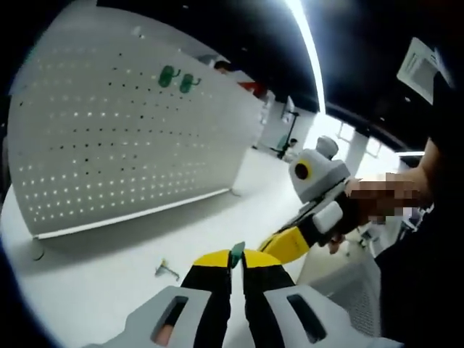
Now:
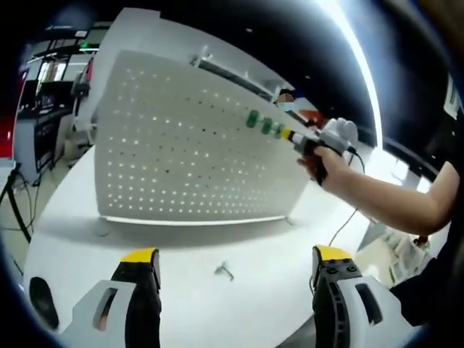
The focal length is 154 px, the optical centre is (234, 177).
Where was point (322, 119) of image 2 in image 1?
[261, 90]
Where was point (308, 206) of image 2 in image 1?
[254, 175]
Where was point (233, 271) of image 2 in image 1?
[177, 268]
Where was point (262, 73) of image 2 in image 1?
[197, 50]
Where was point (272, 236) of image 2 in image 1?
[217, 214]
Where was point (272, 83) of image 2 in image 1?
[207, 58]
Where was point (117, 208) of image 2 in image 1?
[43, 221]
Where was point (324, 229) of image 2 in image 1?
[276, 195]
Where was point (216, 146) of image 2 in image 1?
[124, 117]
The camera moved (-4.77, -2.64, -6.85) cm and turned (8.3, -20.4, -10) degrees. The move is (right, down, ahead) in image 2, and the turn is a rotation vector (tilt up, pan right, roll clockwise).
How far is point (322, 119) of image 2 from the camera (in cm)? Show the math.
Same point in image 1: (261, 90)
Lens distortion: too large to triangulate
Estimated depth ~ 395.0 cm
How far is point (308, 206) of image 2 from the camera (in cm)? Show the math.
Same point in image 1: (254, 175)
Lens distortion: too large to triangulate
Estimated depth ~ 90.9 cm
